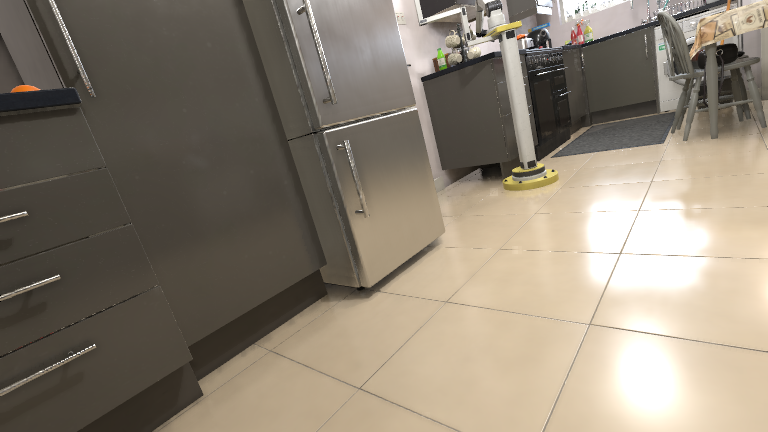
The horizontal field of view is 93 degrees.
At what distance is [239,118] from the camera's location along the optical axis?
4.174 ft

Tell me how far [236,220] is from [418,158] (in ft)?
2.83

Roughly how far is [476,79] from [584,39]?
9.550 ft

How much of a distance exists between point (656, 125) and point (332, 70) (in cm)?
326.9

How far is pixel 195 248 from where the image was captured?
1.16 meters

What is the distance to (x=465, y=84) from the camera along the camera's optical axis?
2.69 metres

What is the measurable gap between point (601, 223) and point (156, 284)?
1670 mm

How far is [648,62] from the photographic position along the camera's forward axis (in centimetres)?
376.9

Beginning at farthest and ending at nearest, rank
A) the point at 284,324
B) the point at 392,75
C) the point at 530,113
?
the point at 530,113 → the point at 392,75 → the point at 284,324

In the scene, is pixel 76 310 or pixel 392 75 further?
pixel 392 75

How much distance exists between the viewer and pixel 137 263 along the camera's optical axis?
0.95 meters

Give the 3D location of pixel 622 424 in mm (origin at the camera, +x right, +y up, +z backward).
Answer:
(449, -393, -690)

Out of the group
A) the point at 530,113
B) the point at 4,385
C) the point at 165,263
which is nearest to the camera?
the point at 4,385

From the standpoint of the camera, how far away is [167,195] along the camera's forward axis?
1101 mm

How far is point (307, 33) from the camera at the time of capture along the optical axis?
4.179 ft

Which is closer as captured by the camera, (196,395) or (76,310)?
(76,310)

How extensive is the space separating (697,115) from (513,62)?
2207mm

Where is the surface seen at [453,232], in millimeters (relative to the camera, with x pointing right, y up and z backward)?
(374, -89, -1970)

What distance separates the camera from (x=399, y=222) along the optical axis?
160.8 centimetres

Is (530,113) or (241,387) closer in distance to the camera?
(241,387)

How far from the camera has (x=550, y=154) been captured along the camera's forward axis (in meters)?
3.30

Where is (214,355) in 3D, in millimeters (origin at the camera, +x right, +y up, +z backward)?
(-581, -478, -1257)

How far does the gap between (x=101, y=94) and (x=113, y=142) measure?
5.08 inches
